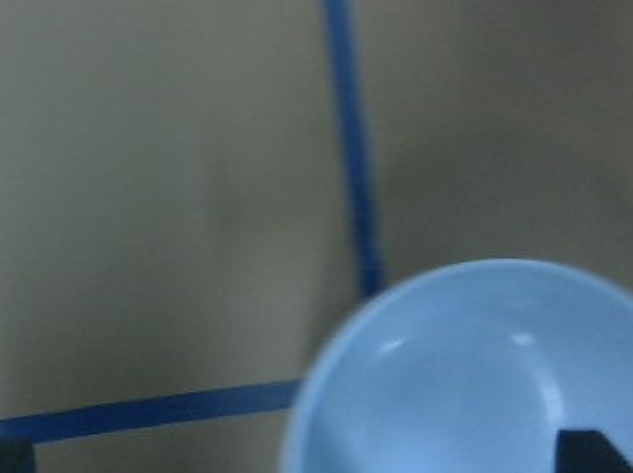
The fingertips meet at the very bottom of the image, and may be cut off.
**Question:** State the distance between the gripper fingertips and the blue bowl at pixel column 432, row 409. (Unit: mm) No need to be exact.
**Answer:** Roughly 196 mm.

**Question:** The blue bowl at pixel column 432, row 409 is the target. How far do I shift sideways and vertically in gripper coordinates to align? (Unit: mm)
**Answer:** 69 mm to the right, then 66 mm down.

